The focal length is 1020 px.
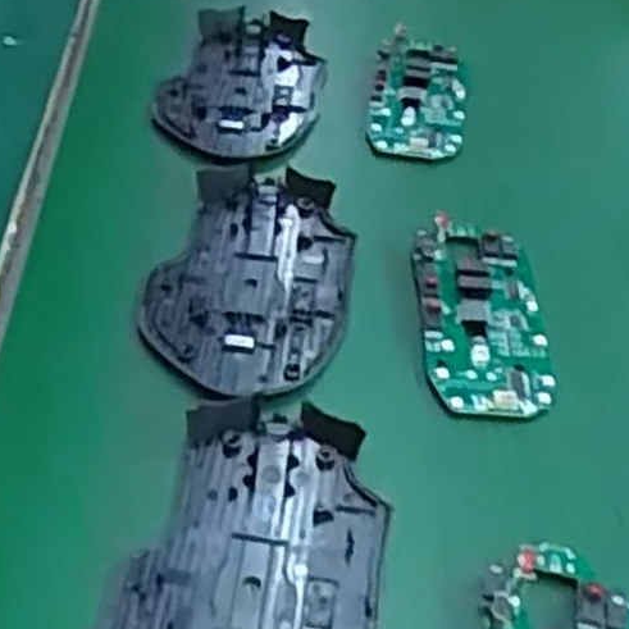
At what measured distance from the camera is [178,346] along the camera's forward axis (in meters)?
0.370

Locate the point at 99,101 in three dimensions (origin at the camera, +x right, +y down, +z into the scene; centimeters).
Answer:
(-9.9, -9.8, 46.0)

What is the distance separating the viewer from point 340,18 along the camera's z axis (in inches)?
20.62

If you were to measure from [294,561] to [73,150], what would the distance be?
22.7 centimetres

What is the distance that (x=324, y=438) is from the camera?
34.6 centimetres

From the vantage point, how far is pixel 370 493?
1.103ft

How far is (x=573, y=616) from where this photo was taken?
306 millimetres

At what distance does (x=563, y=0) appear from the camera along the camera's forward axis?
23.66 inches

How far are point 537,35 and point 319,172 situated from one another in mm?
213

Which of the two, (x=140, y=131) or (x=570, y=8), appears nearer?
(x=140, y=131)

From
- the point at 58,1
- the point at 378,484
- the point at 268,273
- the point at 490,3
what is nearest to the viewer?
the point at 378,484

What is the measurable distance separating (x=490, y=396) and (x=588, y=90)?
271mm

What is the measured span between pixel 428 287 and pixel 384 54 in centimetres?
15.3

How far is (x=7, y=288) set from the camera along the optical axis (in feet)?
1.291

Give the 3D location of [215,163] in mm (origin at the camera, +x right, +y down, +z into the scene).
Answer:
(-42, -65, 436)

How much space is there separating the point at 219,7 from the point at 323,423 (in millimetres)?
261

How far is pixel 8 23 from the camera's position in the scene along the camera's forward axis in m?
0.486

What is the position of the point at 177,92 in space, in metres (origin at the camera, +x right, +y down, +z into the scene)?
(-0.064, -0.103, 0.467)

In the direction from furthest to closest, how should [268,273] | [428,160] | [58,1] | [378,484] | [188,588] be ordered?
[58,1] → [428,160] → [268,273] → [378,484] → [188,588]

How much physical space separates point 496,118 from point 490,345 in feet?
0.649

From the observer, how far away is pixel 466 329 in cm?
38.4
